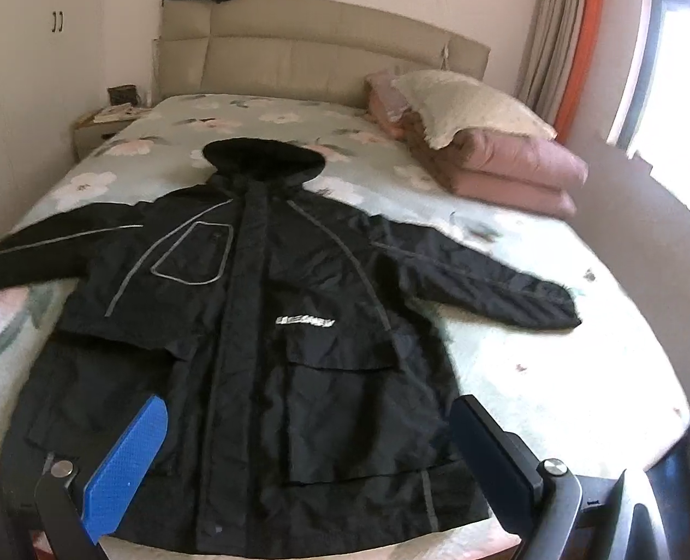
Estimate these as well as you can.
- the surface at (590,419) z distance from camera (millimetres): 424
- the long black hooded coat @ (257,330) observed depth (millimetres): 412
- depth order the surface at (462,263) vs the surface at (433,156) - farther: surface at (433,156)
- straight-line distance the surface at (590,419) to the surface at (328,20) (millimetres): 2024
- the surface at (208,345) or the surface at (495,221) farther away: surface at (495,221)
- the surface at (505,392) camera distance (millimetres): 437
